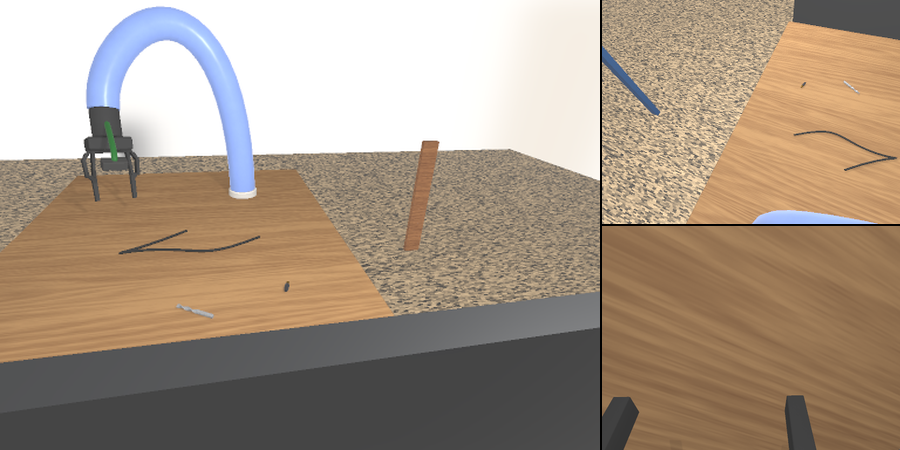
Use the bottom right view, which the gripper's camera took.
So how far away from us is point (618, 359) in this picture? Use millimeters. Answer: around 172 millimeters
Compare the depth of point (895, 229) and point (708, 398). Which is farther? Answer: point (708, 398)
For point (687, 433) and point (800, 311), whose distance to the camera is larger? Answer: point (687, 433)
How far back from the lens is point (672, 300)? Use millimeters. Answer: around 161 millimeters
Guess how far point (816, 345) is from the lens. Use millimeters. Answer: around 186 millimeters
